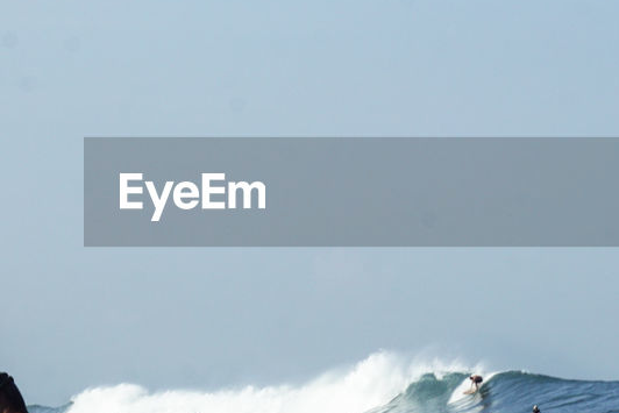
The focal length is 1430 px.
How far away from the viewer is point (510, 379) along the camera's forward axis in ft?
149

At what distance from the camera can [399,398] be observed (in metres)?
46.1

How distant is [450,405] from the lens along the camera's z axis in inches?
1730

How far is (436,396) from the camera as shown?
45.7 metres

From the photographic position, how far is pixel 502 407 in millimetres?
41603

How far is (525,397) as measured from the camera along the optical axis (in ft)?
139

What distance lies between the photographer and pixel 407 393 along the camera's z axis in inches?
1830

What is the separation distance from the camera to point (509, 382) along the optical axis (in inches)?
1774

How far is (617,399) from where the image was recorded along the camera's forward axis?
40.8 m

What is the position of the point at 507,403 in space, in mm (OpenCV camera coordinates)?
(5837, 5796, 42165)
